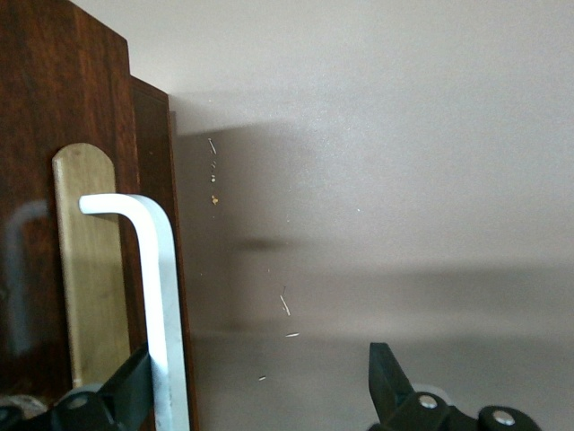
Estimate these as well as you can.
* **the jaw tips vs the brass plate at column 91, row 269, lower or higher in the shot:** Lower.
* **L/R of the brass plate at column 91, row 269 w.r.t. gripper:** Left.
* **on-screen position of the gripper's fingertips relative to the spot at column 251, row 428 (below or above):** Above.
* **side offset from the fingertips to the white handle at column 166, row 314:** 3.7 centimeters to the left.
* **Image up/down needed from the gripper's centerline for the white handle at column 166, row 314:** Up.
